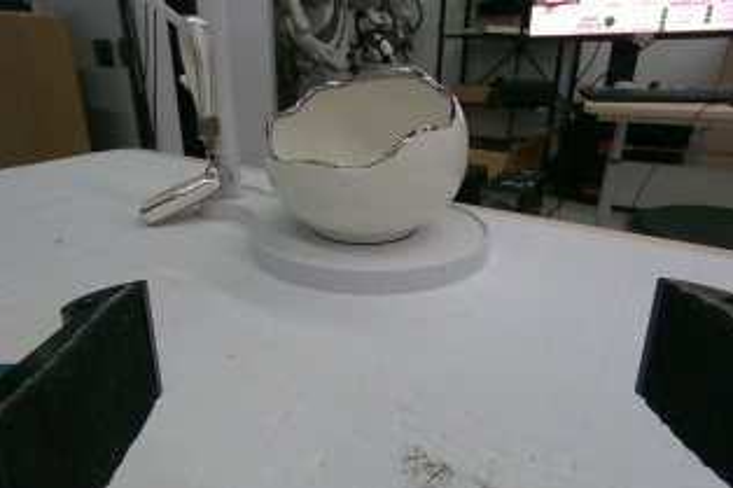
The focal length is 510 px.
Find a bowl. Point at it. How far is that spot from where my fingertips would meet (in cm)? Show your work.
Where the fingertips would meet: pixel (382, 309), depth: about 11.2 cm
Bowl: pixel (351, 192), depth: about 29.3 cm
Ahead = object depth - fingertip depth = 29.3 - 11.2 = 18.1 cm
Right of the fingertips: about -0.4 cm
Down from the fingertips: about -5.6 cm
Total distance = sqrt(ahead^2 + right^2 + down^2) = sqrt(18.1^2 + (-0.4)^2 + (-5.6)^2) = 19.0 cm
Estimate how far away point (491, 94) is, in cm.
292.8
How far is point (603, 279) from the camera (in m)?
0.314
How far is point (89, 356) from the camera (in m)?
0.070
